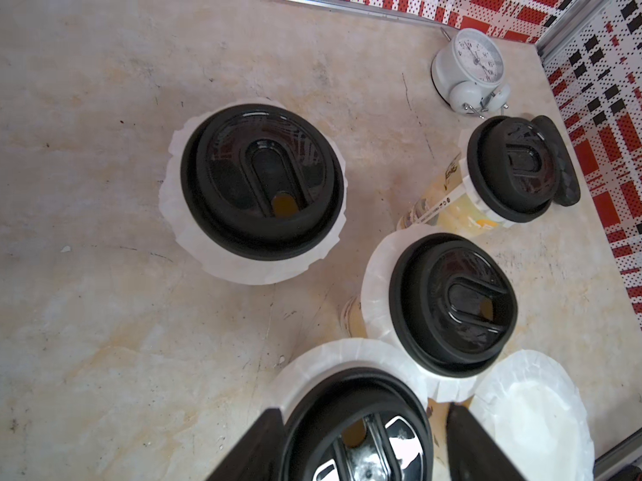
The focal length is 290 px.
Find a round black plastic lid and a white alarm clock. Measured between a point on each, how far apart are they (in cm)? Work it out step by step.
Round black plastic lid: at (511, 163), depth ≈ 23.5 cm
White alarm clock: at (467, 66), depth ≈ 46.5 cm
Gap in the image plane ≈ 21.9 cm
Depth gap = 46.5 − 23.5 = 23.0 cm
Straight-line distance = √(gap in the image plane² + depth gap²) = √(21.9² + 23.0²) = 31.8 cm
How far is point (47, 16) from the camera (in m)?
0.313
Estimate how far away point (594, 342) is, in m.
0.481
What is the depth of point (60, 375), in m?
0.249
